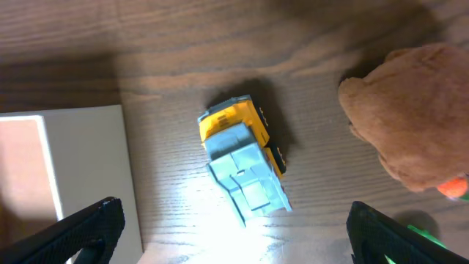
Along the gripper's pointing direction, the brown plush toy lies ahead of the fingertips by 85 mm.
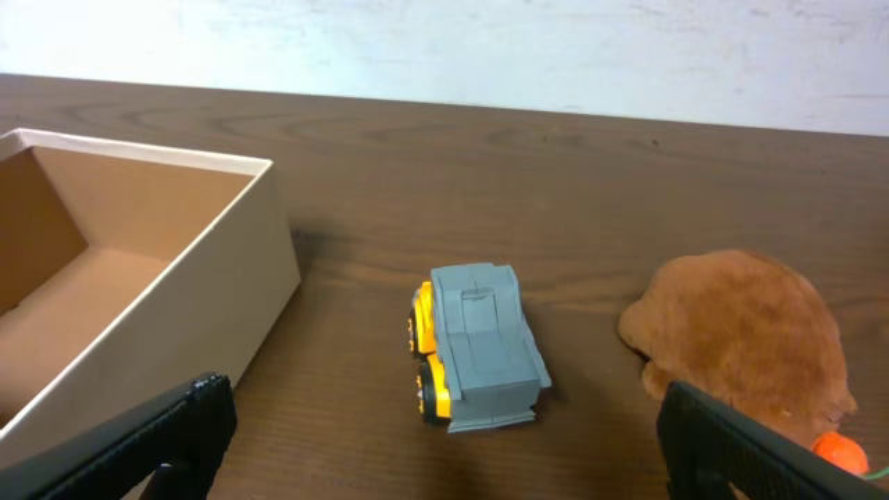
Along the gripper's pointing direction, the truck lies ahead of the fingertips by 93 mm.
